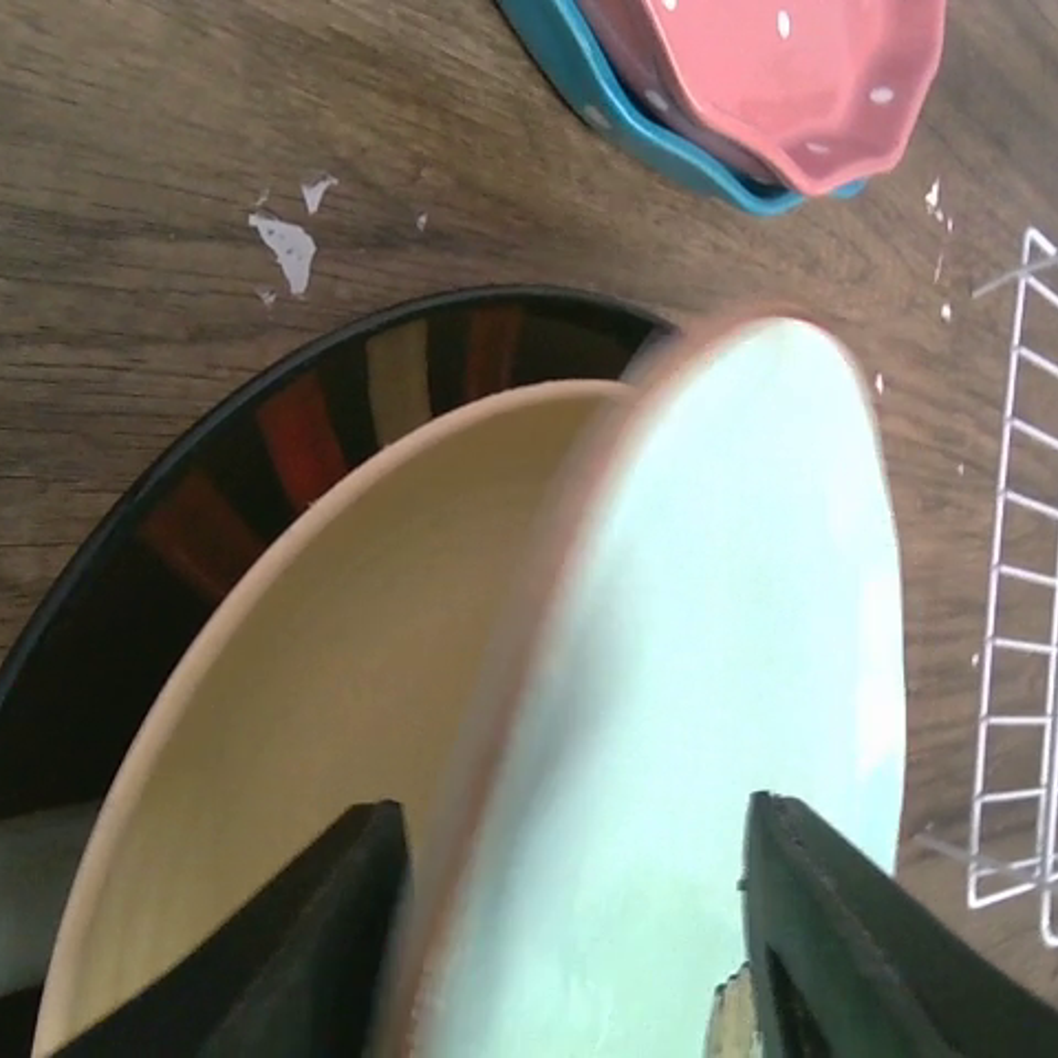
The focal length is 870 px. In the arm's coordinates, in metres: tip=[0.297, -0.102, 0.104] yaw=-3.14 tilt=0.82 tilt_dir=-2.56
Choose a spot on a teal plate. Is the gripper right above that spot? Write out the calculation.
Teal plate: at (609, 106)
Where the gripper would land: (248, 711)
Offset right in the image ≈ 0.075 m
Offset up in the image ≈ 0.130 m
Image right, in the arm's axes = (cos(yaw), sin(yaw)) = (cos(-3.14), sin(-3.14)) = (-1.000, -0.002)
Image up, in the arm's axes = (-sin(yaw), cos(yaw)) = (0.002, -1.000)
Move = offset right * image right + offset up * image up = 0.075 * (-1.000, -0.002) + 0.130 * (0.002, -1.000) = (-0.075, -0.130) m
Goal = tip + move = (0.297, -0.102) + (-0.075, -0.130) = (0.222, -0.232) m
Length of the move = sqrt((-0.075)^2 + (-0.130)^2) = 0.150 m
Lined up (within 0.02 m)? 0.150 >= 0.02, so no
